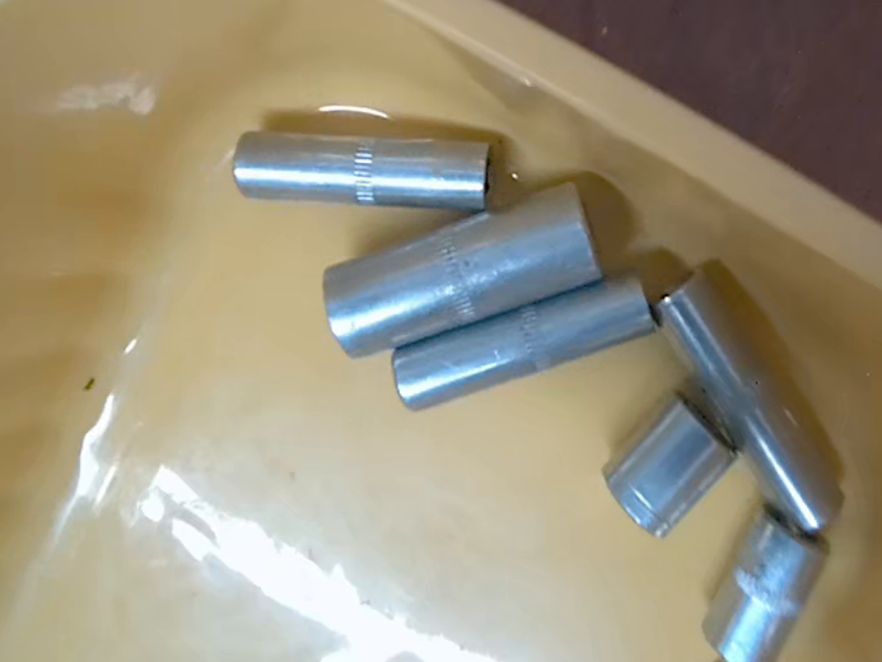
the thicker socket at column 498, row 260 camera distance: 5.8 in.
